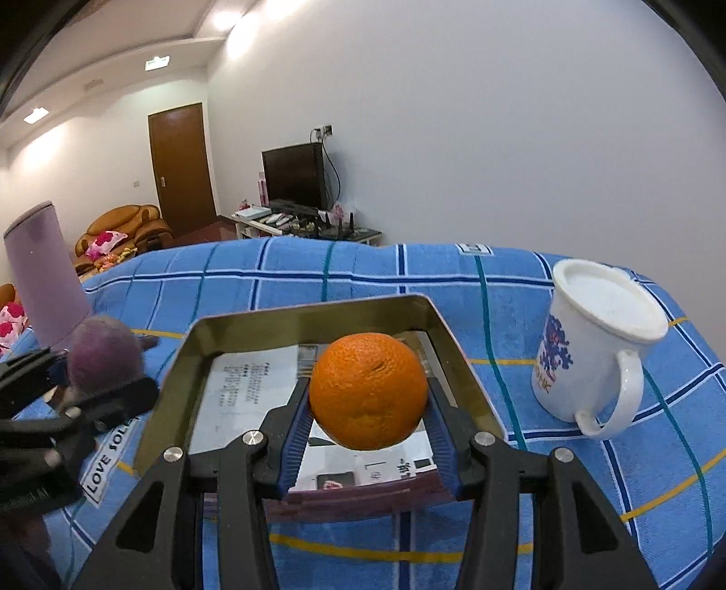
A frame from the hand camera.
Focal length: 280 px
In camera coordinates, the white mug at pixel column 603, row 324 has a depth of 11.2 cm.
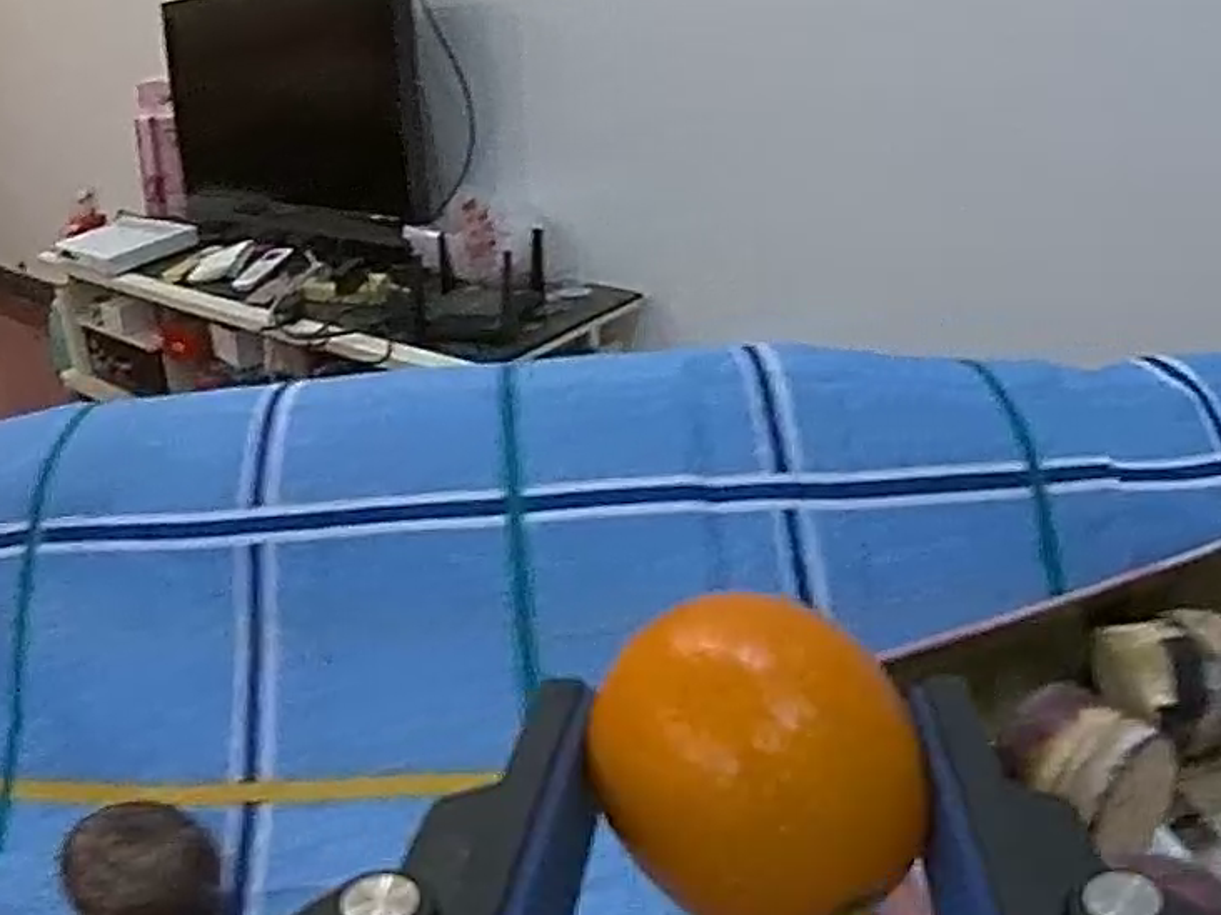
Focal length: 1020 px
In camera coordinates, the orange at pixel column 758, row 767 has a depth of 9.6 cm.
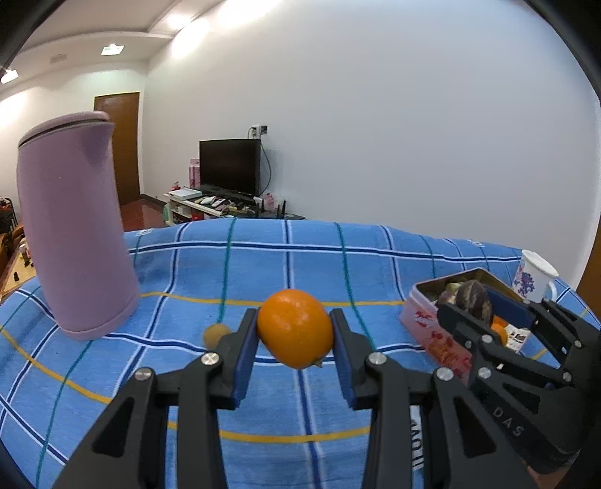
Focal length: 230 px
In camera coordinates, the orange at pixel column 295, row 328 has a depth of 9.6 cm.
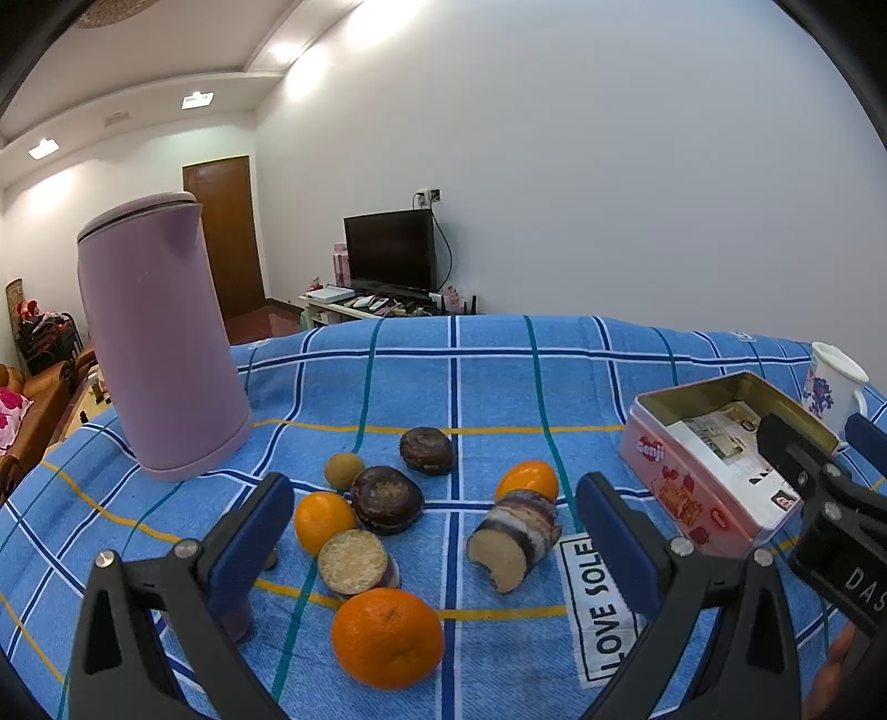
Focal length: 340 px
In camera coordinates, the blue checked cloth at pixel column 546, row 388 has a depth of 30.0 cm.
